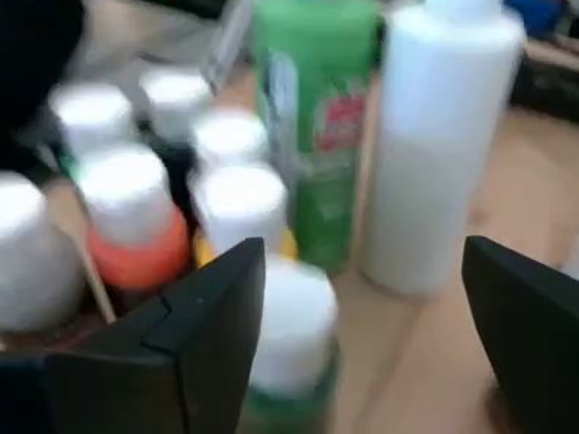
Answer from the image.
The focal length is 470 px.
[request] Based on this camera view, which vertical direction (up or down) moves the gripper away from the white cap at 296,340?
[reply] up
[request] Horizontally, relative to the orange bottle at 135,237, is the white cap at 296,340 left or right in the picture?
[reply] right
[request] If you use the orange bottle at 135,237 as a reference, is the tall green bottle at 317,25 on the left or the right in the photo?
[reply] right
